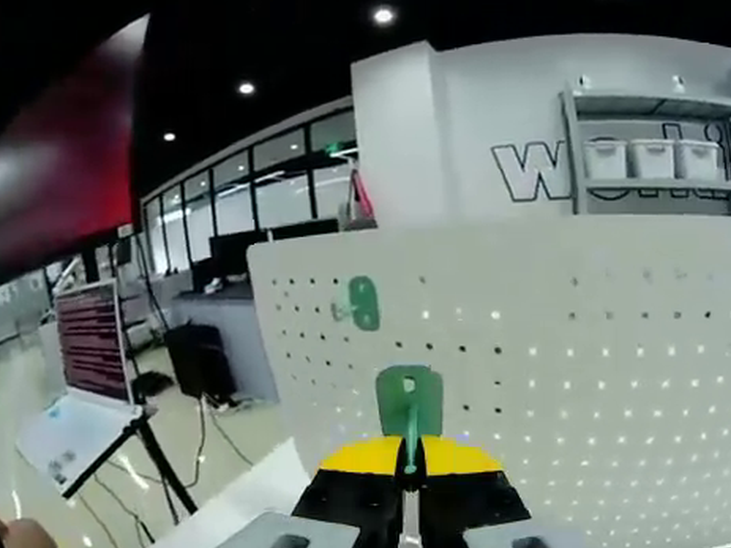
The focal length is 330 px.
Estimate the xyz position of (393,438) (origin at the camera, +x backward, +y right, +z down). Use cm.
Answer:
(-10.1, 0.8, 5.4)

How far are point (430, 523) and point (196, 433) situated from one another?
7.805 ft

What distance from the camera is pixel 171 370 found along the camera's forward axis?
2.92 metres

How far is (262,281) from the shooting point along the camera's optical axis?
0.33 m

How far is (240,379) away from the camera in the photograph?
7.507ft

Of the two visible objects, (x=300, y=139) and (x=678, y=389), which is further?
(x=300, y=139)

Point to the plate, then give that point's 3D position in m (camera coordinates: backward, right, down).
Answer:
[626, 382], at (-0.168, 0.175, 0.075)

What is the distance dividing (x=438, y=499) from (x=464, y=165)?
107.04 inches

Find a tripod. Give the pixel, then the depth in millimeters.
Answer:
(166, 466), 622 millimeters

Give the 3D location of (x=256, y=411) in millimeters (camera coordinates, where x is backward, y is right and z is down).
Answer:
(-2093, -778, 934)

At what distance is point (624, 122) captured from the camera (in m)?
1.73

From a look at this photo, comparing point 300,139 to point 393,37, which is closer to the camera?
point 393,37

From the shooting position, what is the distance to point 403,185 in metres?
2.52

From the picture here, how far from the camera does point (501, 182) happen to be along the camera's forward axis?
7.800 feet

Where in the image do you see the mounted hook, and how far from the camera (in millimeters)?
(362, 302), 267 millimeters

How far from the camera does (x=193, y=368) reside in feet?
7.32

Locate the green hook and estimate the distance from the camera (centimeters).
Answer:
(409, 401), 11.9 centimeters

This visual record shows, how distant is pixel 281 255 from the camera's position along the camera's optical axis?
30.4 cm

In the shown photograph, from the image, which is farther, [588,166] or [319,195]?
[319,195]

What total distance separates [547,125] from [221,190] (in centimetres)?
446.4
